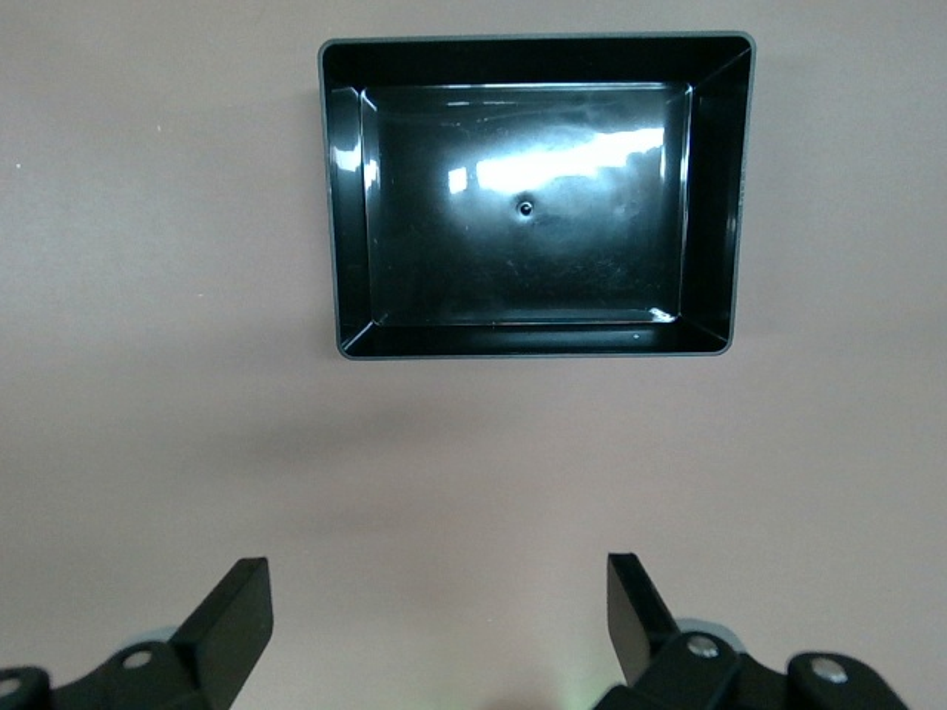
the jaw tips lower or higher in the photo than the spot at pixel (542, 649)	higher
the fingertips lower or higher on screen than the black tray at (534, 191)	lower
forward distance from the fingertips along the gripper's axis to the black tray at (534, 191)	15.4 inches
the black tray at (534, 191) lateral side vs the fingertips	right
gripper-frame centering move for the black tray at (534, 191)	2.7 inches right / 6.7 inches up
